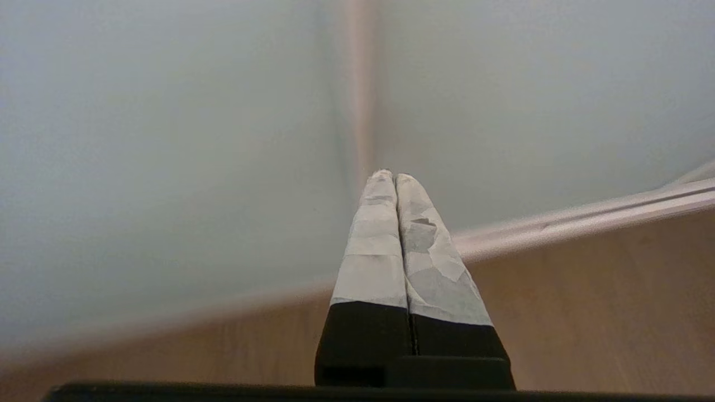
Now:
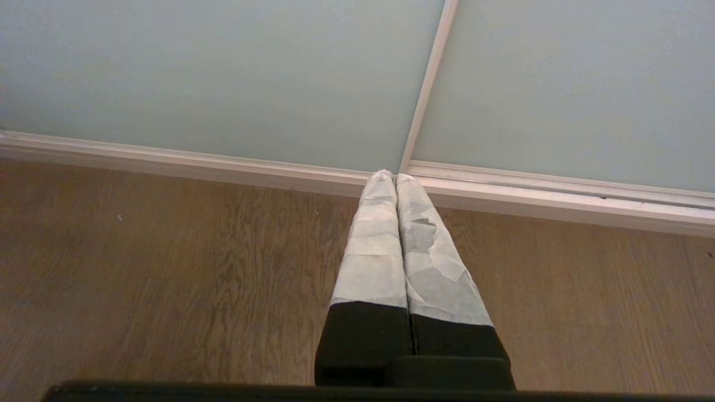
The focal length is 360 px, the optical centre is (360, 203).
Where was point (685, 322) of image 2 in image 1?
[638, 325]
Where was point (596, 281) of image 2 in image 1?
[558, 315]
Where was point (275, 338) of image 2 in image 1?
out of view
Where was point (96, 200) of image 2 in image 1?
hidden
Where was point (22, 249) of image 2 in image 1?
out of view
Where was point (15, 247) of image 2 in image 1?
out of view
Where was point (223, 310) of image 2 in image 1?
out of view
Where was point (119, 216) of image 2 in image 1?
out of view
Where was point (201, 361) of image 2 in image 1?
out of view
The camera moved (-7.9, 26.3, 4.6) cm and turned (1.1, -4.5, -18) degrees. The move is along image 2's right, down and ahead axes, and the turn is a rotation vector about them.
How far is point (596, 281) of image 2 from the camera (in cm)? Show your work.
In image 1: (558, 315)
Lens distortion: small
Without the rotation = (558, 315) rotated by (-1.1, 4.5, 18) degrees = (549, 391)
Parallax in y = 391 - 281 = 110 px
Pixels from centre = 391 - 203 = 188 px
Depth = (focal length * move down - pixels from centre * move ahead) / parallax = (360 * 26.3 - 188 * 4.6) / 110 = (9468 - 864.8) / 110 = 8603.2 / 110 = 78.2 cm
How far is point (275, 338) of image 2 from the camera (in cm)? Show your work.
In image 1: out of view, so can't triangulate
Depth by eye ≈ 66.7 cm
